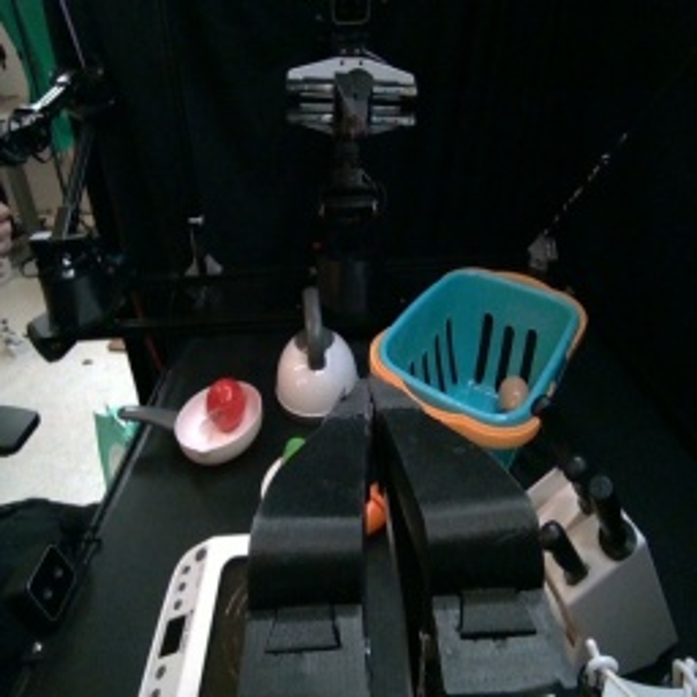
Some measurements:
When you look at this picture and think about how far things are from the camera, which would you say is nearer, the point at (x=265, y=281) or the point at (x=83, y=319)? The point at (x=83, y=319).
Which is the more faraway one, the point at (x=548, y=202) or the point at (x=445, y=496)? The point at (x=548, y=202).
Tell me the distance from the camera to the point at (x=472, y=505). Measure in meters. 0.08 m.
